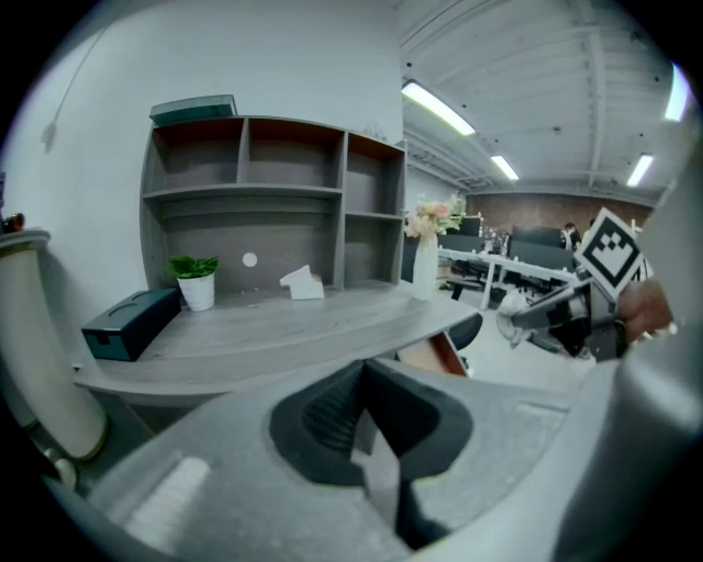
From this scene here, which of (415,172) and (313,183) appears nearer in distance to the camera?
(313,183)

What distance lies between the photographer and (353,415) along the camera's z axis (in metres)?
0.088

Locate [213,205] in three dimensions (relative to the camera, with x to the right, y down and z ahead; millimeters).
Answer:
(-465, -237, 410)

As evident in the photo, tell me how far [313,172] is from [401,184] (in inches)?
13.39

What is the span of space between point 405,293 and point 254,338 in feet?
1.570

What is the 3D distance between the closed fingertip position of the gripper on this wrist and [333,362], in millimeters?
168

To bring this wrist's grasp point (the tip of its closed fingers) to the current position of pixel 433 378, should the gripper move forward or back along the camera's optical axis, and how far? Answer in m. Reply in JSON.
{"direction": "back", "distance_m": 0.036}

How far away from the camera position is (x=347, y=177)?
593 millimetres

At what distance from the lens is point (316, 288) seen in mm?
500

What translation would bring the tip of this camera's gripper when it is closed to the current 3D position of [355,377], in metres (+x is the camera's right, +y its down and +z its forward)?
(-0.009, 0.007, -0.017)

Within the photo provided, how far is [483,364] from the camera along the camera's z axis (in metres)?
1.012

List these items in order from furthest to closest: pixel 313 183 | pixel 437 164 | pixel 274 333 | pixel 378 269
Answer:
pixel 437 164 > pixel 378 269 > pixel 313 183 > pixel 274 333

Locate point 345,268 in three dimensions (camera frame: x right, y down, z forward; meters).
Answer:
(-0.050, -0.044, 0.687)

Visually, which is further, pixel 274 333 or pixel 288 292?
pixel 288 292

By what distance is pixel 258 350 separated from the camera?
0.841ft

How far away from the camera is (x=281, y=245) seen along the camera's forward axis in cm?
55.5

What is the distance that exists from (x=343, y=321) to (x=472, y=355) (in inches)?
53.52

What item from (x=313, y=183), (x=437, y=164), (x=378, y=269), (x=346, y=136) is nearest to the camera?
(x=346, y=136)

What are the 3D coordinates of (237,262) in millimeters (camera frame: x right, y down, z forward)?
(-414, -56, 499)

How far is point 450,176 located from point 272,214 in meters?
4.749

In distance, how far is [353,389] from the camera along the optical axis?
9.1 cm

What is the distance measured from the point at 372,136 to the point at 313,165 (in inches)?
10.05

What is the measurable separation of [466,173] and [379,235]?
4.160 meters

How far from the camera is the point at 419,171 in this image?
3437mm

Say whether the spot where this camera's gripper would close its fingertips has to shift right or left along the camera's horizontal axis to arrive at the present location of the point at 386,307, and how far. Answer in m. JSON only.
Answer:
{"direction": "right", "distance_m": 0.072}

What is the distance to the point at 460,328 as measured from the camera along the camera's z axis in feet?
2.637

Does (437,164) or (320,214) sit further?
(437,164)
